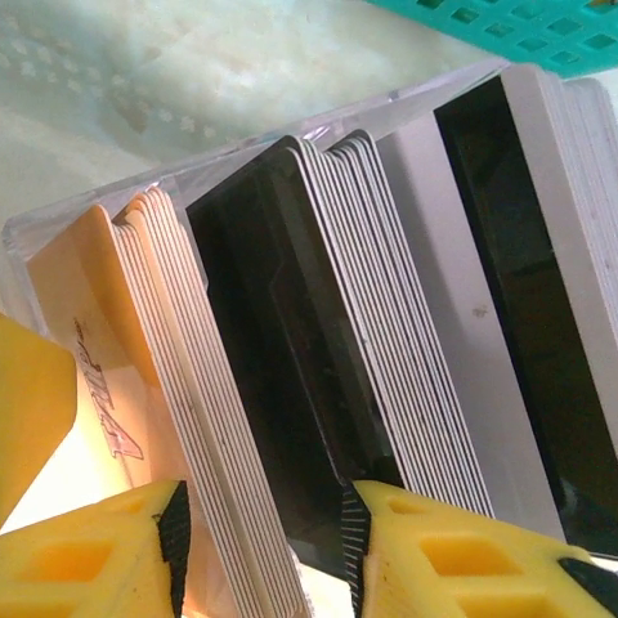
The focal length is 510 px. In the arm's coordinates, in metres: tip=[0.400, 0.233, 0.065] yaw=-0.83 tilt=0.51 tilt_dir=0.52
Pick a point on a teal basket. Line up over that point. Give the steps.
Teal basket: pixel (571, 37)
Going straight down, the gripper lands at: (267, 505)
Offset right in the picture ≈ 0.084 m
Offset up in the picture ≈ 0.111 m
Picture right, in the arm's axes = (cos(yaw), sin(yaw)) = (cos(-0.83), sin(-0.83)) = (0.675, -0.738)
Picture up, in the arm's axes = (-sin(yaw), cos(yaw)) = (0.738, 0.675)
Move = offset right · picture right + offset up · picture up = 0.084 · (0.675, -0.738) + 0.111 · (0.738, 0.675) = (0.139, 0.013) m
Goal = tip + move = (0.400, 0.233) + (0.139, 0.013) = (0.539, 0.246) m
Length of the move = √(0.139² + 0.013²) = 0.140 m
Lined up already (within 0.02 m)? 0.140 ≥ 0.02, so no
